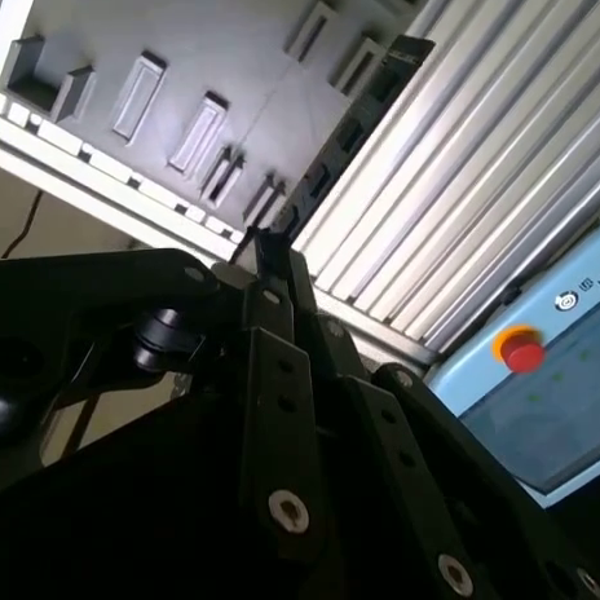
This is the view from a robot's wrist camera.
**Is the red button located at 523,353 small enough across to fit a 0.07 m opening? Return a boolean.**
true

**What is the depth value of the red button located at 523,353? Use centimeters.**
It's roughly 38.1 cm from the lens.

